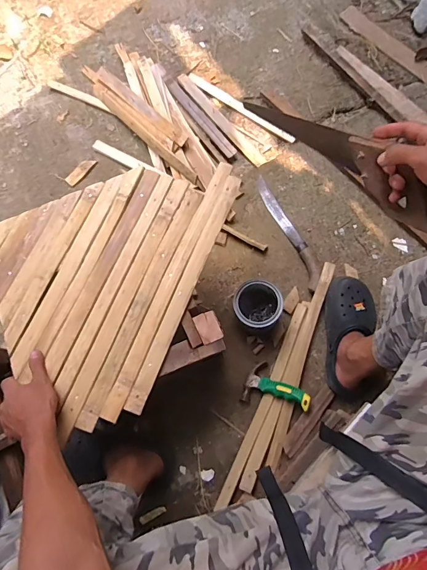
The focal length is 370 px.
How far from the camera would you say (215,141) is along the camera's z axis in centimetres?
107.9

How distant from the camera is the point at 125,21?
1.195m

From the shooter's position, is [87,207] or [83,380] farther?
[87,207]

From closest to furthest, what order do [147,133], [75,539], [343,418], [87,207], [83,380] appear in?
1. [75,539]
2. [83,380]
3. [87,207]
4. [343,418]
5. [147,133]

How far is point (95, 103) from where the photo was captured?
43.34 inches

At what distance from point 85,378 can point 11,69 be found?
110.0 cm

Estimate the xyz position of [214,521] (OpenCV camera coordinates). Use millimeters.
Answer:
(1, 313, 491)

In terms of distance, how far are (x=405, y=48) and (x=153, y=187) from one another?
3.156 ft

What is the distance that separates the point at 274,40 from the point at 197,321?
3.309 ft

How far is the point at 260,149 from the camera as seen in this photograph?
1.084 meters

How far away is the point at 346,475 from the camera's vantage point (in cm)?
50.0

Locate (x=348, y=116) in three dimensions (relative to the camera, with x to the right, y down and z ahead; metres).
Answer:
(0.401, -0.501, 1.098)

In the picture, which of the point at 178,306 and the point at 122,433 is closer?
the point at 178,306

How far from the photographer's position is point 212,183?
70.7 cm

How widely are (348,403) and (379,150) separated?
612 millimetres

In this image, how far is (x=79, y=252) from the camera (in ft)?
2.206

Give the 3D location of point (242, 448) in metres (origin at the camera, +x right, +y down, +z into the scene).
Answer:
(0.067, 0.374, 0.847)

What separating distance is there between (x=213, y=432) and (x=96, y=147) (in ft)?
2.738

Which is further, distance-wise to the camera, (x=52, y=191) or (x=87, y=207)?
(x=52, y=191)

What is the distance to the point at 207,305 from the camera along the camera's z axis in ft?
3.121

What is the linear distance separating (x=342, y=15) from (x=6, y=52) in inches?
42.34

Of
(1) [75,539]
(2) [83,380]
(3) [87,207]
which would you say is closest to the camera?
(1) [75,539]

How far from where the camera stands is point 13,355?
62.1 centimetres
